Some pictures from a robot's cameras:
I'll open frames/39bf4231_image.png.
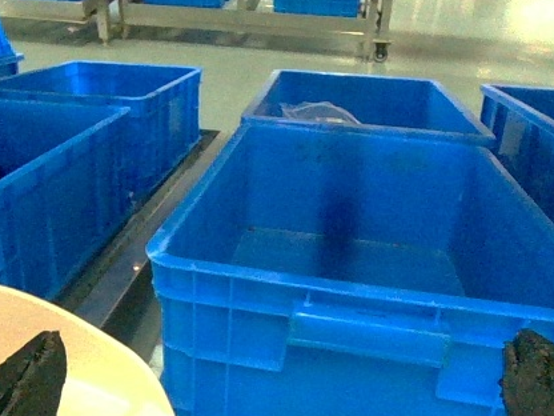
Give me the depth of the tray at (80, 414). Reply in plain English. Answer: In camera coordinates, the tray at (80, 414) has a depth of 10.6 inches.
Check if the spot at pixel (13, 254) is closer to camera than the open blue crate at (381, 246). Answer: yes
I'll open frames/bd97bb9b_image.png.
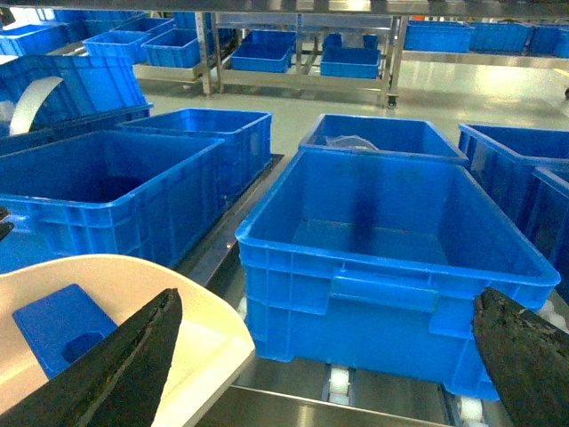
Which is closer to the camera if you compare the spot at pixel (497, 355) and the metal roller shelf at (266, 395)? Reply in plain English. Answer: Comparing how far the spot at pixel (497, 355) and the metal roller shelf at (266, 395) are from the camera, the nearer is the spot at pixel (497, 355).
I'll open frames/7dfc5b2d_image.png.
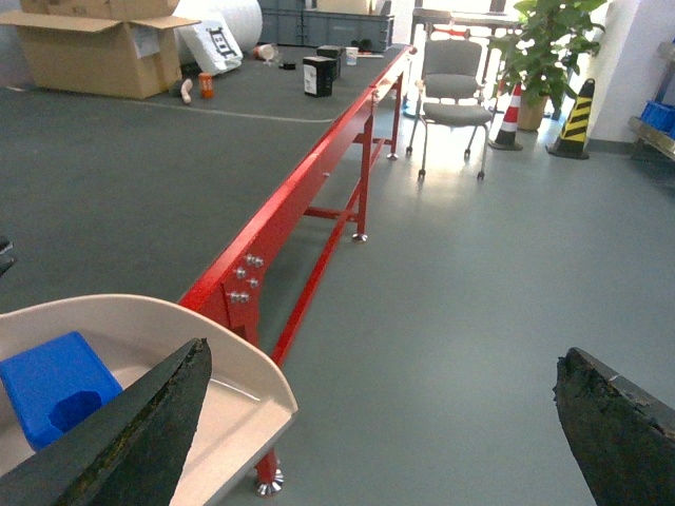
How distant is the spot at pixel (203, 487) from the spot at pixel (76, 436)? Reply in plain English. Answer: The segment joining the spot at pixel (76, 436) and the spot at pixel (203, 487) has a length of 7.6 inches.
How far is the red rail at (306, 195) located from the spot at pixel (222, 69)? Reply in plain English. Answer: The distance from the red rail at (306, 195) to the spot at pixel (222, 69) is 49.2 inches.
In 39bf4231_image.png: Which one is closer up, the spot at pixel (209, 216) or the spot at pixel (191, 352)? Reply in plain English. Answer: Of the spot at pixel (209, 216) and the spot at pixel (191, 352), the one in front from the camera's view is the spot at pixel (191, 352).
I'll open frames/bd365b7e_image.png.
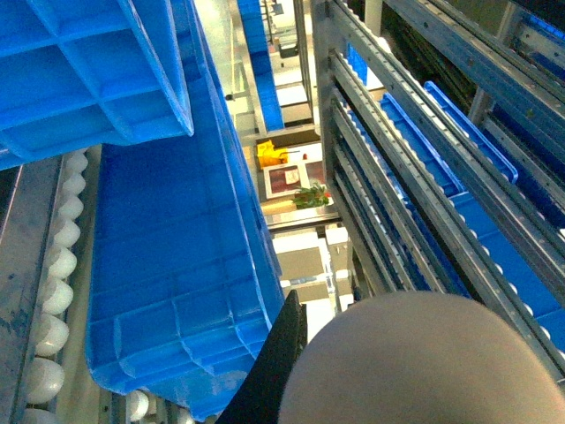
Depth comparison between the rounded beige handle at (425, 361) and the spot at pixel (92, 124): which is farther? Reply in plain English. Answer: Of the rounded beige handle at (425, 361) and the spot at pixel (92, 124), the one sitting further away is the spot at pixel (92, 124).
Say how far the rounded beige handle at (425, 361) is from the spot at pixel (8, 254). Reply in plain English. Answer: The actual distance between the rounded beige handle at (425, 361) and the spot at pixel (8, 254) is close to 10.4 inches.
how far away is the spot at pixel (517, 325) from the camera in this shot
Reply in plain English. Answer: From the viewpoint of this photo, the spot at pixel (517, 325) is 20.7 inches away.
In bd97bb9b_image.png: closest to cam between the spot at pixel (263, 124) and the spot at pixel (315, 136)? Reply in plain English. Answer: Measured from the camera, the closer of the spot at pixel (263, 124) and the spot at pixel (315, 136) is the spot at pixel (315, 136).
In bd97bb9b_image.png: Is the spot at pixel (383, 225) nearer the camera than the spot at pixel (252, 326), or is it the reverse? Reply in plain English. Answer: Of the spot at pixel (383, 225) and the spot at pixel (252, 326), the camera is closer to the spot at pixel (252, 326).
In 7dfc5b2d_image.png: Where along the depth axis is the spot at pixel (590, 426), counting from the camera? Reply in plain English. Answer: The depth of the spot at pixel (590, 426) is 3.4 inches.
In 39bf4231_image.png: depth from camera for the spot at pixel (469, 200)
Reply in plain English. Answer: The distance from the camera to the spot at pixel (469, 200) comes out to 28.0 inches.
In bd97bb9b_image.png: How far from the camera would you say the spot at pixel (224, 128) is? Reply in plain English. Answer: The range from the camera to the spot at pixel (224, 128) is 45.8 inches.
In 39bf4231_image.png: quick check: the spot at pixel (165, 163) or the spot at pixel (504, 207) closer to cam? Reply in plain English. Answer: Between the spot at pixel (504, 207) and the spot at pixel (165, 163), the nearer to the camera turns out to be the spot at pixel (504, 207).
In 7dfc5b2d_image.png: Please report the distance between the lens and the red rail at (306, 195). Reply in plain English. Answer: Looking through the camera, the red rail at (306, 195) is about 39.9 inches away.
